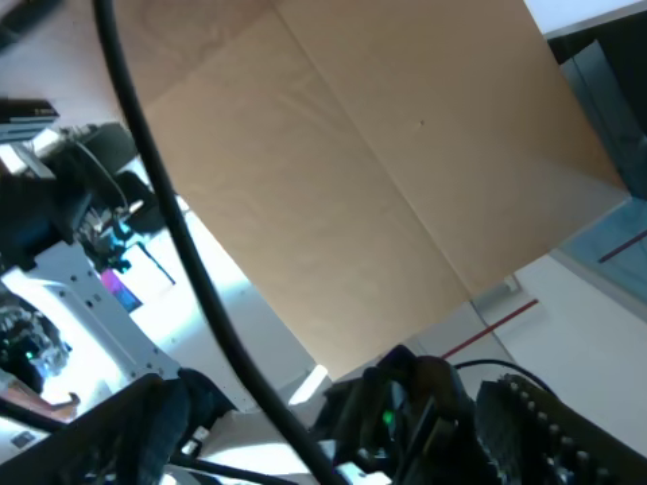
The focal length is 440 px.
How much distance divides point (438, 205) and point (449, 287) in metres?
0.200

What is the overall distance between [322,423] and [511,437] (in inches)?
11.14

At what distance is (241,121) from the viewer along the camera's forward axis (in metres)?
0.935

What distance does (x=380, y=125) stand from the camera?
0.927 metres

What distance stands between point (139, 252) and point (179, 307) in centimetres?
45.2

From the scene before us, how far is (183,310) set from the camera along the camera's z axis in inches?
117.72

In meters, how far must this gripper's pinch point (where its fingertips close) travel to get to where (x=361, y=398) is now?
0.263

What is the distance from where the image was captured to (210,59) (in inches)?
35.48

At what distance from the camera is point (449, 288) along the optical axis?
1.024m

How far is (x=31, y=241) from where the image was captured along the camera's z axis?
42.0 cm

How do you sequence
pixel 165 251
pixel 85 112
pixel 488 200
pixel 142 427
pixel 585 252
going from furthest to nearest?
pixel 165 251, pixel 585 252, pixel 488 200, pixel 85 112, pixel 142 427

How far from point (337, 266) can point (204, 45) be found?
532 mm

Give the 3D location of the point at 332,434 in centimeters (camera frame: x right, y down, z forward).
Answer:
(0.7, 14.5, 32.9)

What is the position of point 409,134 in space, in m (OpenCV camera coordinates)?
(0.183, -0.231, 0.929)

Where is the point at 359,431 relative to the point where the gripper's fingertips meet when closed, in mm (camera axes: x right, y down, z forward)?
(25, 104, 222)

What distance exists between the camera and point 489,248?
993 millimetres

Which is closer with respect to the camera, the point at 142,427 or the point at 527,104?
the point at 142,427

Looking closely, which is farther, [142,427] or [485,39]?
[485,39]

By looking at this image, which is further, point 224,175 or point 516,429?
point 224,175

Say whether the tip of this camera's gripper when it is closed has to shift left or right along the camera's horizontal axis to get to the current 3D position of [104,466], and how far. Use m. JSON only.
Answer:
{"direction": "left", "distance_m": 0.038}

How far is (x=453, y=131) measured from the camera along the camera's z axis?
0.923m

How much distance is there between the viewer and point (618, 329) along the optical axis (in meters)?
1.697

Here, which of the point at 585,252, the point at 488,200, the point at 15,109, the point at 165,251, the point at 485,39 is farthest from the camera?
the point at 165,251

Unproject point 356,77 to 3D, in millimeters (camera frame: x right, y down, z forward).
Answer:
(69, -340, 901)

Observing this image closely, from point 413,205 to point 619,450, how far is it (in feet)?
3.056

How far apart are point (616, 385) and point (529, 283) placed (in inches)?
39.33

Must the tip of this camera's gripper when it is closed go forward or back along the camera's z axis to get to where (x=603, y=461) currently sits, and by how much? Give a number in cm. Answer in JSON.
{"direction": "back", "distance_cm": 3.6}
